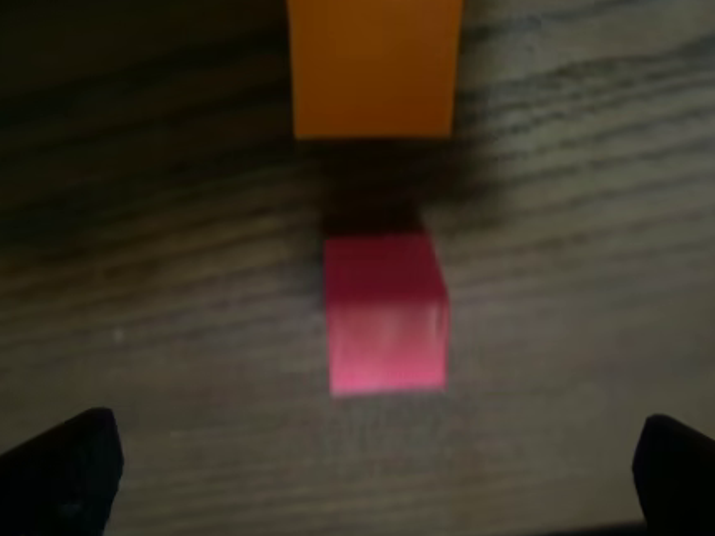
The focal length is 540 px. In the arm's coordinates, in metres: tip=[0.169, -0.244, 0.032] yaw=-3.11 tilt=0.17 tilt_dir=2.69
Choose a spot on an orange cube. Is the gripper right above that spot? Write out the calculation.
Orange cube: at (373, 40)
Where the gripper would land: (362, 361)
Offset right in the image ~ 0.003 m
Offset up in the image ~ 0.065 m
Image right, in the arm's axes = (cos(yaw), sin(yaw)) = (cos(-3.11), sin(-3.11)) = (-1.000, -0.032)
Image up, in the arm's axes = (-sin(yaw), cos(yaw)) = (0.032, -1.000)
Move = offset right * image right + offset up * image up = 0.003 * (-1.000, -0.032) + 0.065 * (0.032, -1.000) = (-0.001, -0.065) m
Target = tip + move = (0.169, -0.244) + (-0.001, -0.065) = (0.168, -0.309) m
Length of the move = sqrt((-0.001)**2 + (-0.065)**2) = 0.065 m
Lined up (within 0.02 m)? 0.065 >= 0.02, so no
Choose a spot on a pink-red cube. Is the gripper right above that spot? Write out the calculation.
Pink-red cube: at (383, 313)
Where the gripper would land: (362, 361)
Offset right in the image ~ 0.004 m
Offset up in the image ~ 0.012 m
Image right, in the arm's axes = (cos(yaw), sin(yaw)) = (cos(-3.11), sin(-3.11)) = (-1.000, -0.032)
Image up, in the arm's axes = (-sin(yaw), cos(yaw)) = (0.032, -1.000)
Move = offset right * image right + offset up * image up = 0.004 * (-1.000, -0.032) + 0.012 * (0.032, -1.000) = (-0.004, -0.012) m
Target = tip + move = (0.169, -0.244) + (-0.004, -0.012) = (0.165, -0.256) m
Length of the move = sqrt((-0.004)**2 + (-0.012)**2) = 0.013 m
Lined up (within 0.02 m)? 0.013 < 0.02, so yes
